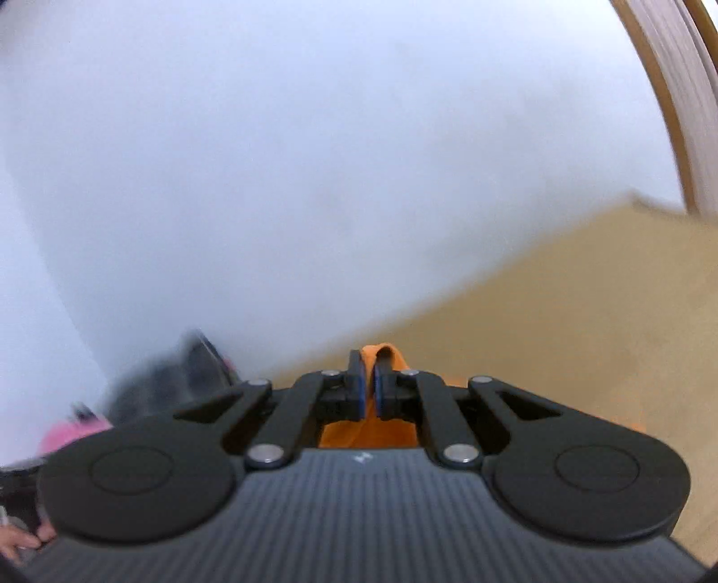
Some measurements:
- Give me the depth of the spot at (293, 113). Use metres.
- 0.582 m
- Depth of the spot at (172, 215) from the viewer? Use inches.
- 25.8 in
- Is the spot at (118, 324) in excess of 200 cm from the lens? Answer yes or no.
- no
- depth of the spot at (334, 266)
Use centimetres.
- 69.4 cm
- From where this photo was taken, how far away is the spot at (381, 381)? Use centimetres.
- 10.4 cm
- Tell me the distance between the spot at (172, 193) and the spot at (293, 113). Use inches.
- 12.8 in
